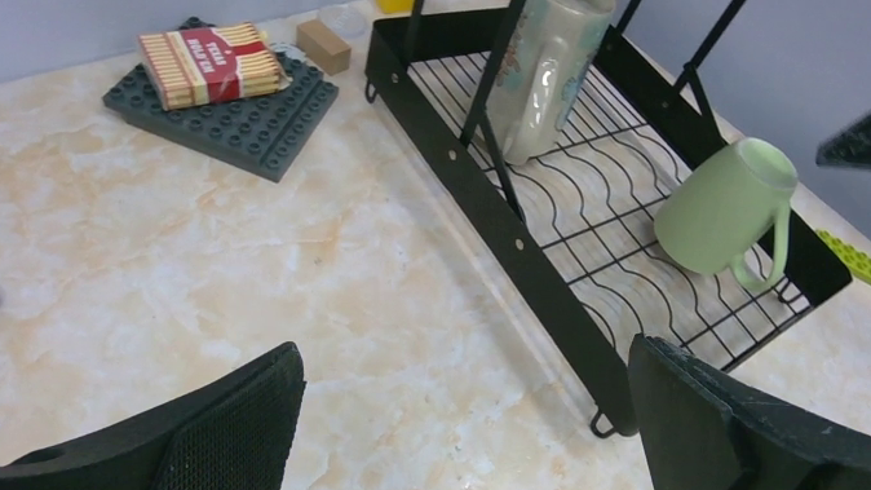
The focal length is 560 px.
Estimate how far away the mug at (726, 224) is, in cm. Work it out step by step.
Physical span ≈ 11.8 cm
Edges: (710, 273), (756, 140)
Span in the image = √((756 - 710)² + (273 - 140)²) = 141 px
Depth = focal length × physical span / span in the image = 560 × 11.8 / 141 = 46.9 cm
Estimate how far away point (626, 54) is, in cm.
61.3
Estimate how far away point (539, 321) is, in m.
0.456
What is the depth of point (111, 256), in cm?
37.9
